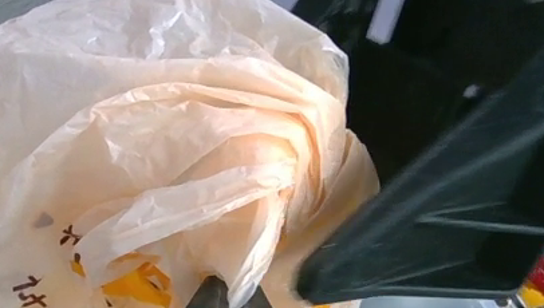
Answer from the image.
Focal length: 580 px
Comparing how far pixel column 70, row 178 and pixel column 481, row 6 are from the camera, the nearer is pixel column 70, row 178.
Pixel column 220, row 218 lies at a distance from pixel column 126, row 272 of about 36 millimeters.
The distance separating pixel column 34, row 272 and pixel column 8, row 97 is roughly 50 millimeters.
